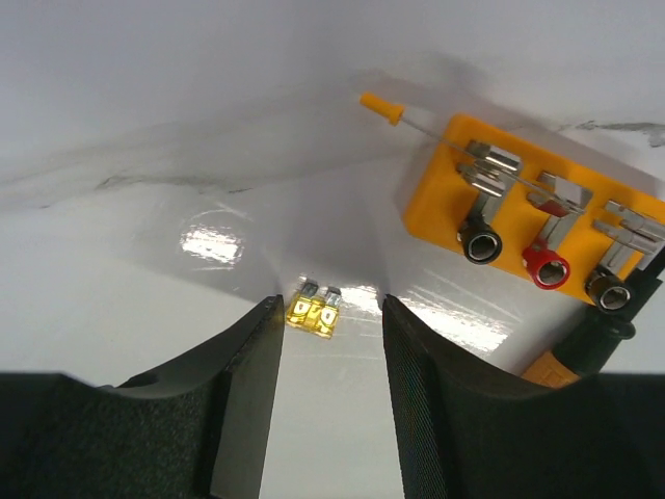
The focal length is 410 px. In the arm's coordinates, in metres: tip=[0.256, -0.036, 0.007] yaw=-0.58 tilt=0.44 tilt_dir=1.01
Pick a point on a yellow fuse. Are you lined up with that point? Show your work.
Yellow fuse: at (315, 310)
Spot straight below the gripper: (315, 299)
Offset right in the picture ≈ 0.000 m
Offset up in the picture ≈ -0.005 m
Picture right, in the arm's axes = (cos(yaw), sin(yaw)) = (cos(-0.58), sin(-0.58)) = (0.836, -0.548)
Picture up, in the arm's axes = (-sin(yaw), cos(yaw)) = (0.548, 0.836)
Move = offset right × picture right + offset up × picture up = 0.000 × (0.836, -0.548) + (-0.005) × (0.548, 0.836) = (-0.003, -0.004) m
New position = tip + move = (0.256, -0.036) + (-0.003, -0.004) = (0.253, -0.040) m
Length of the move = √((-0.003)² + (-0.004)²) = 0.005 m
Lined up (within 0.02 m)? 0.005 < 0.02, so yes
